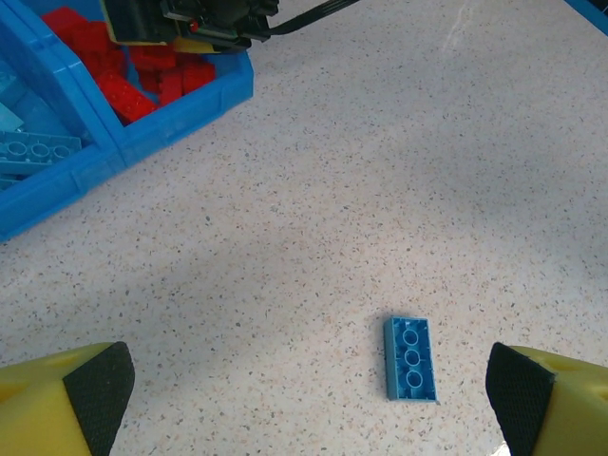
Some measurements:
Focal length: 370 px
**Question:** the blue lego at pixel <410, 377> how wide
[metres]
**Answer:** 0.036 meters.

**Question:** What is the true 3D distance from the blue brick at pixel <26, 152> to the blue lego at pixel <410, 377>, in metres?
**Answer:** 0.375 meters.

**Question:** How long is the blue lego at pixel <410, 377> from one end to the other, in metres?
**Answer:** 0.063 meters.

